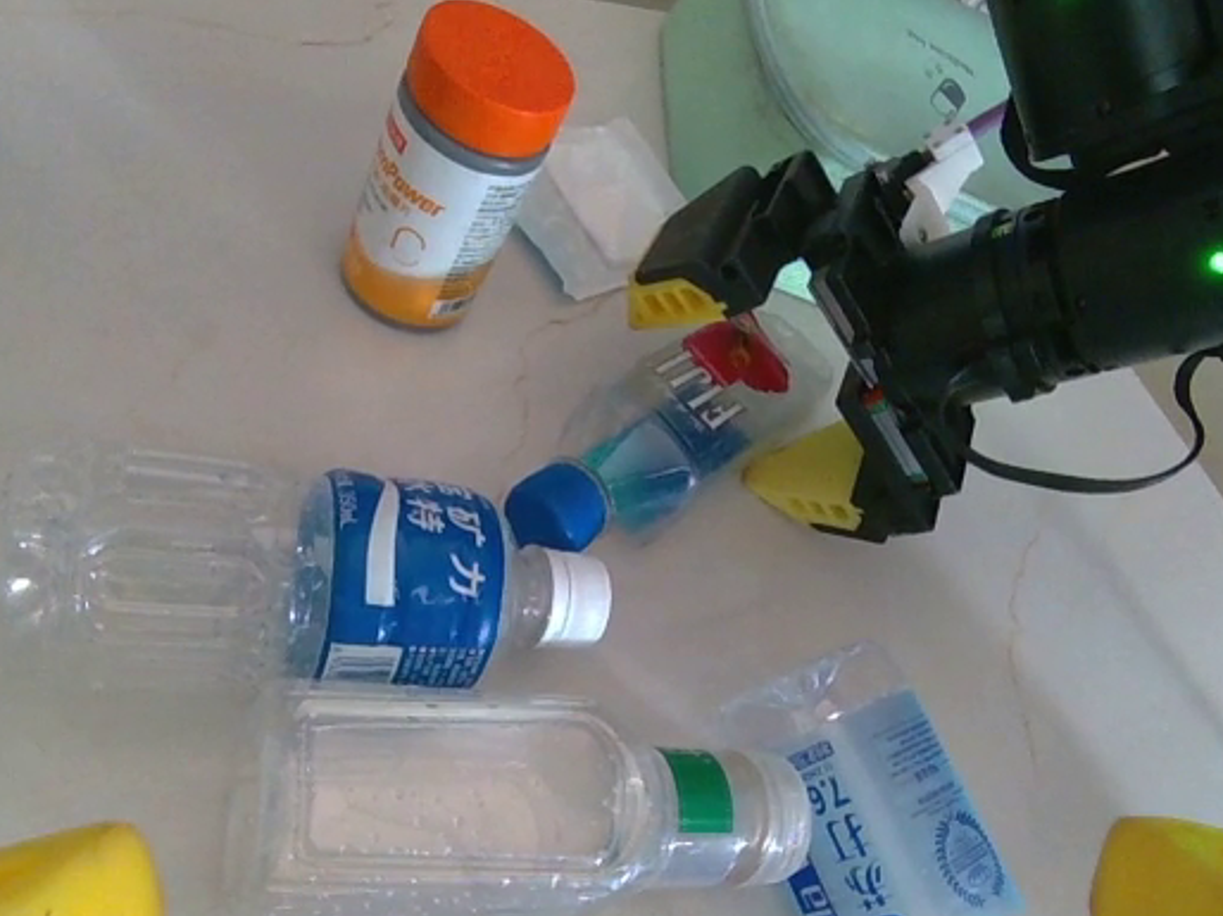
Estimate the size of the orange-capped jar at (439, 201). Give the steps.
Actual size ≈ 11.4 cm
Edge pixels: (392, 321), (514, 17)
Size in pixels = √((514 - 392)² + (321 - 17)²) = 328 px
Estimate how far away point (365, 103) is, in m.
0.415
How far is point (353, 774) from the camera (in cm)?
21.7
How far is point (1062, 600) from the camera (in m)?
0.474
